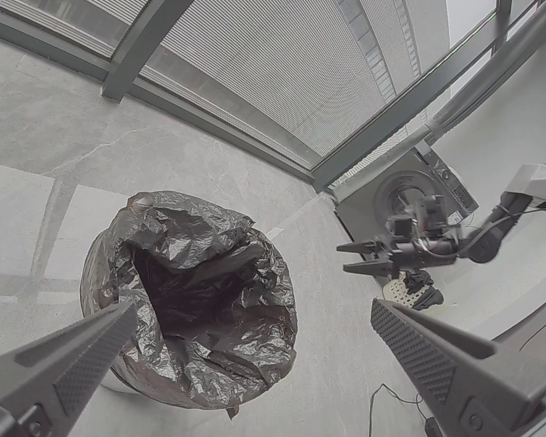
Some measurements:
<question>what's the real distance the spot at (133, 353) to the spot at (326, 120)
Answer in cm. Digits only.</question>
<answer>143.1</answer>
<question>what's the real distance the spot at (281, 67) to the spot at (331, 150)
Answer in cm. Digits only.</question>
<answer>83.5</answer>
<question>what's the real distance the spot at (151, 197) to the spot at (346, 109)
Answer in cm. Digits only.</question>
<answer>138.3</answer>
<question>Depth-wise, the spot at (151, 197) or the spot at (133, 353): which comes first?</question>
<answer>spot at (133, 353)</answer>
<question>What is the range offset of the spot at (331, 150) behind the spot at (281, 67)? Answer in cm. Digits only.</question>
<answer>73.1</answer>
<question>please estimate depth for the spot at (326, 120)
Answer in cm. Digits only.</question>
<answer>135.3</answer>
